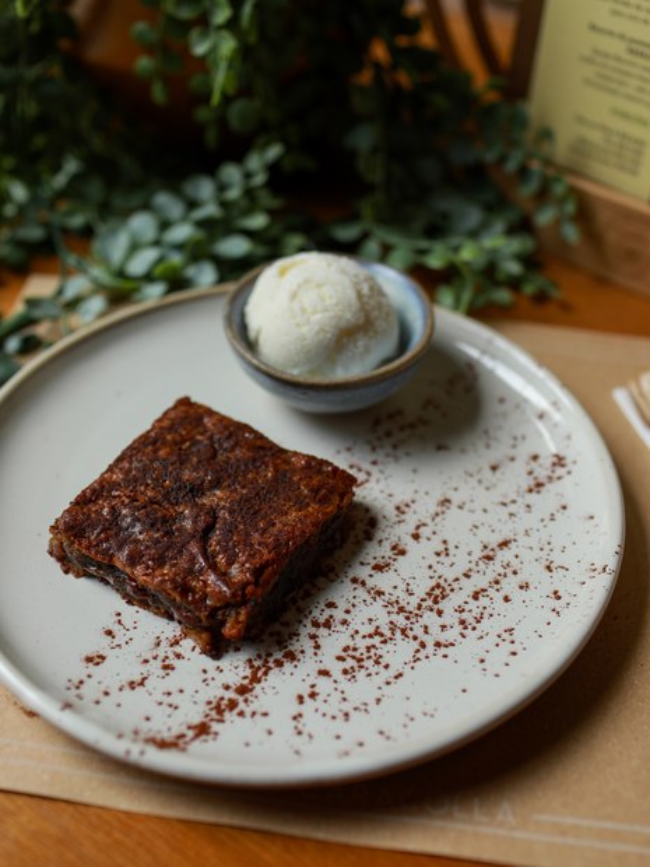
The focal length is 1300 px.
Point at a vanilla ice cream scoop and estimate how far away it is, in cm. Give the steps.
Pixel: (320, 318)
Edge pixels: (248, 301), (399, 334)
Apparent size = sqrt((399 - 248)**2 + (334 - 301)**2) = 155 px
Physical size ~ 6.1 cm
Depth = focal length * physical size / apparent size = 1300 * 6.1 / 155 = 51.2 cm
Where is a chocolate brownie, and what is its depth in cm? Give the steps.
Pixel: (206, 523)
Edge pixels: (52, 537), (348, 506)
Apparent size = sqrt((348 - 52)**2 + (537 - 506)**2) = 298 px
Physical size ~ 10.6 cm
Depth = focal length * physical size / apparent size = 1300 * 10.6 / 298 = 46.2 cm
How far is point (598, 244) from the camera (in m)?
0.621
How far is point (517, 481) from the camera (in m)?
0.505
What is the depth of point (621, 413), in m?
0.544
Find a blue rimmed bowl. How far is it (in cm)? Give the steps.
Pixel: (341, 386)
Edge pixels: (241, 364), (431, 336)
Apparent size = sqrt((431 - 241)**2 + (364 - 336)**2) = 192 px
Physical size ~ 7.5 cm
Depth = focal length * physical size / apparent size = 1300 * 7.5 / 192 = 50.8 cm
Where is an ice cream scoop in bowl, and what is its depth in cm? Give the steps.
Pixel: (329, 330)
Edge pixels: (225, 323), (431, 336)
Apparent size = sqrt((431 - 225)**2 + (336 - 323)**2) = 206 px
Physical size ~ 8.2 cm
Depth = focal length * physical size / apparent size = 1300 * 8.2 / 206 = 51.7 cm
